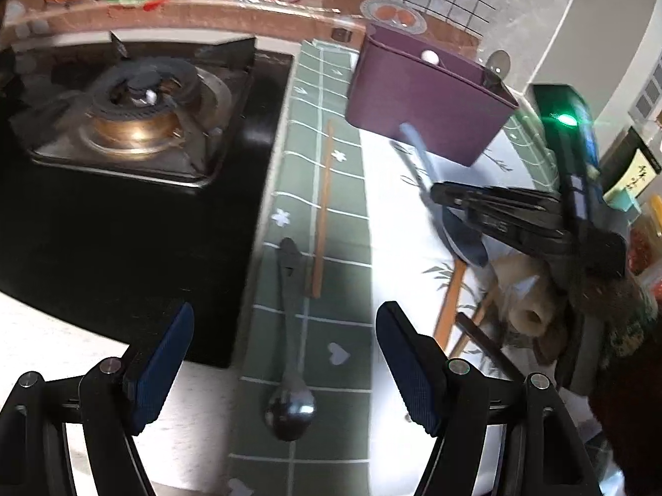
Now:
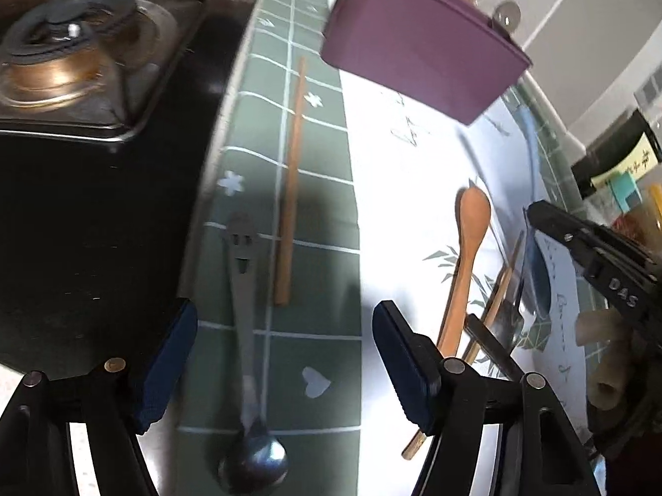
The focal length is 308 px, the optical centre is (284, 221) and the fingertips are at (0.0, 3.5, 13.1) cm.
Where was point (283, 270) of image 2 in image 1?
[317, 276]
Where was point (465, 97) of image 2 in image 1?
[463, 143]
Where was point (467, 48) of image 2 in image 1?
[460, 104]
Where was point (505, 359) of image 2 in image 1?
[496, 352]
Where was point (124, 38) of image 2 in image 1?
[192, 105]
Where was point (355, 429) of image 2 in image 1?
[367, 392]
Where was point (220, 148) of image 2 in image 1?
[271, 193]
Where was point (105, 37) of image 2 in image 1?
[181, 106]
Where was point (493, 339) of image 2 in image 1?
[482, 334]
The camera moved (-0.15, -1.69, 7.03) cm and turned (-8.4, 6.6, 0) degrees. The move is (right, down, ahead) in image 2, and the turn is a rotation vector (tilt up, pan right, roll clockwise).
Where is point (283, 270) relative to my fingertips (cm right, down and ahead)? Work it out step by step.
Match in image 1: (317, 276)
Lens distortion: small
Corrected for the turn = (317, 276) rotated by (8.4, -6.6, 0) degrees = (281, 230)
Shift in y = 230 - 270 = -40 px
Pixels from centre = 230 - 221 = 9 px
Depth = (focal length * move down - pixels from centre * move ahead) / shift = (308 * (-1.69) - 9 * 7.03) / (-40) = (-520.52 - 63.27) / (-40) = -583.79 / (-40) = 14.6 cm
Right of the camera = (x - centre x) * depth / focal length = (283 - 284) * 14.6 / 308 = 0.0 cm
Down from the camera = (y - centre y) * depth / focal length = (270 - 221) * 14.6 / 308 = 2.3 cm
From the fingertips = (right, down, depth) - fingertips = (0.0, 2.3, 14.6) - (0.0, 3.5, 13.1) = (0.0, -1.2, 1.5) cm
Between the fingers? no
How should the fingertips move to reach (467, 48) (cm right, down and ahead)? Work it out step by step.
Match in image 1: (460, 104)
Lens distortion: too large to triangulate
Depth by eye ≈ 19.7 cm
Right of the camera ≈ 15.6 cm
Down from the camera ≈ -14.8 cm
From the fingertips = (right, down, depth) - fingertips = (15.6, -14.8, 19.7) - (0.0, 3.5, 13.1) = (15.6, -18.3, 6.6) cm
Between the fingers? no
